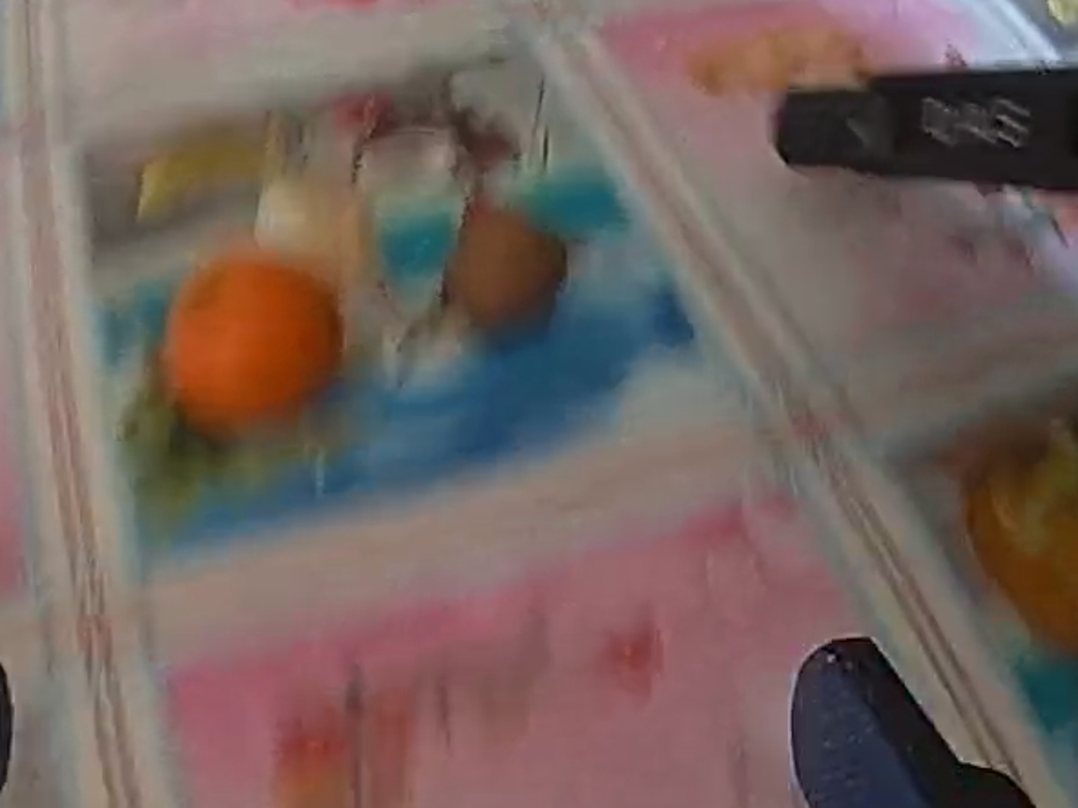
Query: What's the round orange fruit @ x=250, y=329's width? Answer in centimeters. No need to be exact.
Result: 3 cm
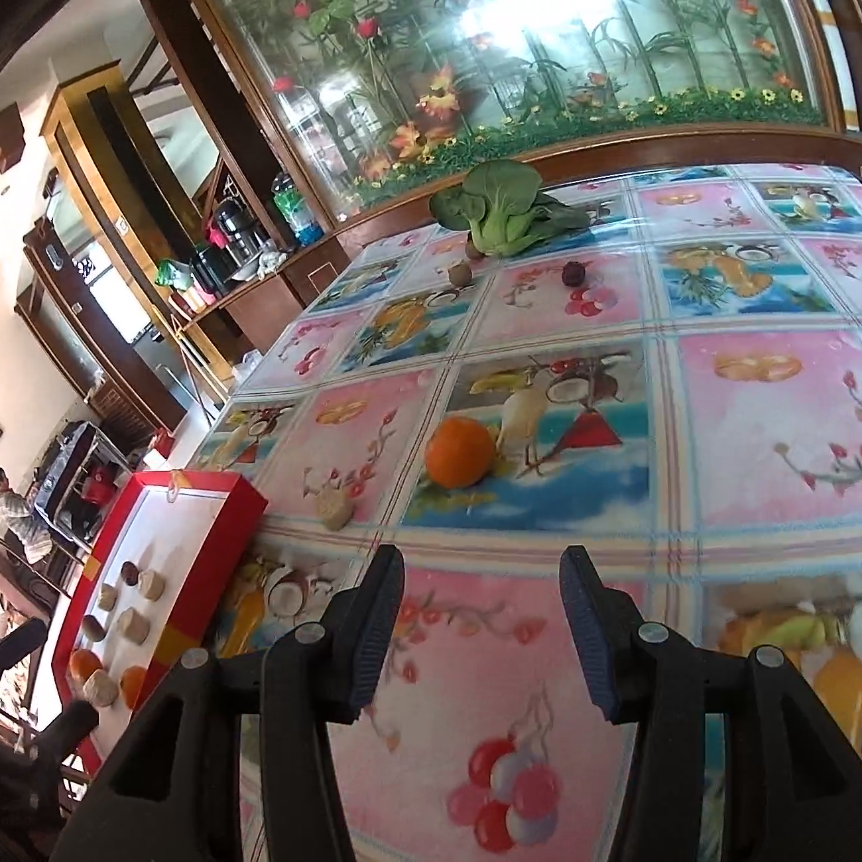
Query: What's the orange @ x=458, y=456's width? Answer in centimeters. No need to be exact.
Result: 3 cm
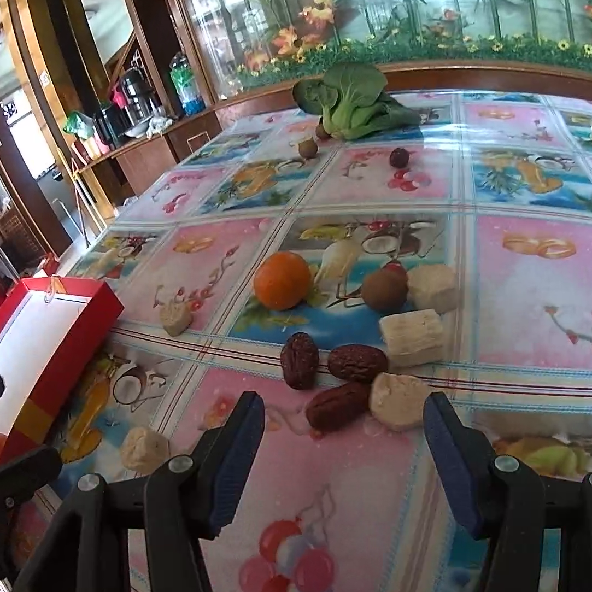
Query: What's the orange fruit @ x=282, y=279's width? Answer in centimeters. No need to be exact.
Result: 3 cm
